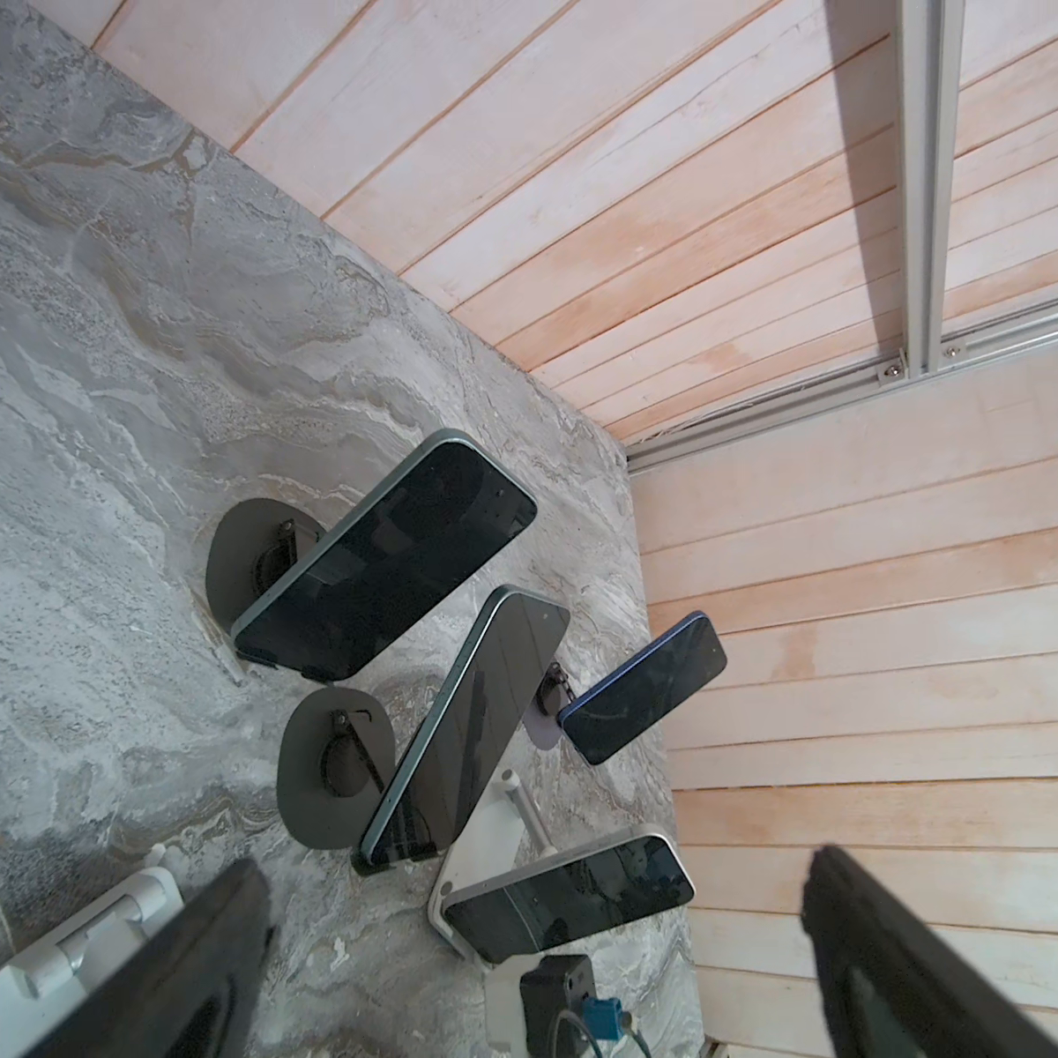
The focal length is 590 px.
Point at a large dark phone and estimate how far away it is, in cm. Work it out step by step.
Pixel: (450, 509)
Edge pixels: (280, 665), (497, 464)
Size in pixels = √((497 − 280)² + (665 − 464)²) = 296 px
Actual size ≈ 14.5 cm
Depth = focal length × actual size ÷ size in pixels = 590 × 14.5 ÷ 296 = 28.9 cm
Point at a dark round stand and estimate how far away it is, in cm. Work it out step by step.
Pixel: (262, 538)
Edge pixels: (206, 592), (291, 506)
Size in pixels = √((291 − 206)² + (592 − 506)²) = 121 px
Actual size ≈ 6.6 cm
Depth = focal length × actual size ÷ size in pixels = 590 × 6.6 ÷ 121 = 32.2 cm
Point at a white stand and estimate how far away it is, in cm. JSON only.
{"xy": [33, 994], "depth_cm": 20.4}
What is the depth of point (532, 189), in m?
0.446
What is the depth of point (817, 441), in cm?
78.3
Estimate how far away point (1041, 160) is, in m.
0.482
